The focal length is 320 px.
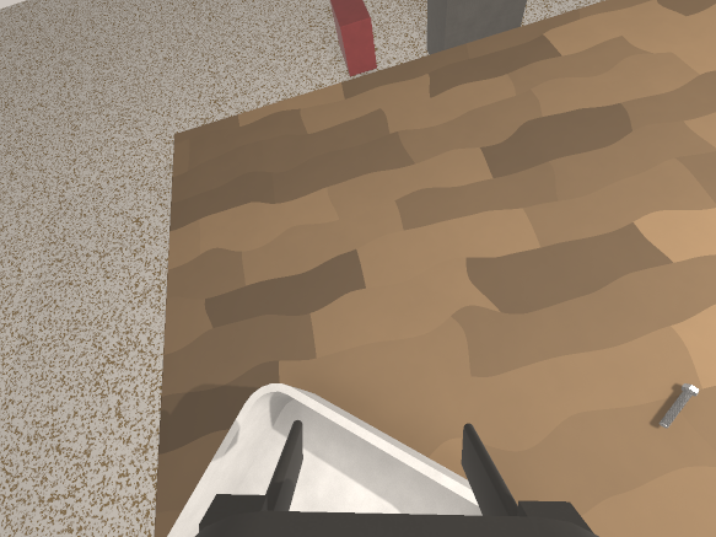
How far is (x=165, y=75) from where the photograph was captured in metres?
2.244

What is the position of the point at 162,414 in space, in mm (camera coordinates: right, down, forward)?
(-201, 152, 331)

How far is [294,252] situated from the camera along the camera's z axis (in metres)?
0.391

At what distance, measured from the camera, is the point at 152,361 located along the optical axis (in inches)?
51.90

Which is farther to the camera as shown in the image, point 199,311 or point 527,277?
point 199,311

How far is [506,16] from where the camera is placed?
61.16 inches

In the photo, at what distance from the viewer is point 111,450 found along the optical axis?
1188 mm

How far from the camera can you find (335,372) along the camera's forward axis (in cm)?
31.9

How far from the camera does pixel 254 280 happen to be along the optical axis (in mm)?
383

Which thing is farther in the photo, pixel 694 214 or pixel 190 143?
pixel 190 143

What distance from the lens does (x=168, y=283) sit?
0.403m

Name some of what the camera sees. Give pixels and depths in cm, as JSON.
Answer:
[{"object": "bolt", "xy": [678, 404], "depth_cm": 25.3}]

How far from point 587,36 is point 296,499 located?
2.228 feet

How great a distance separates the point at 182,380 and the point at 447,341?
0.281 m

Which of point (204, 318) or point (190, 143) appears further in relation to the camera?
point (190, 143)

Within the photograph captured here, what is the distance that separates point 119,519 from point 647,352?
154.2 centimetres

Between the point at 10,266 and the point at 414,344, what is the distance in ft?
7.602

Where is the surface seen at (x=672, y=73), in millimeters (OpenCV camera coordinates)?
(397, -245, 411)
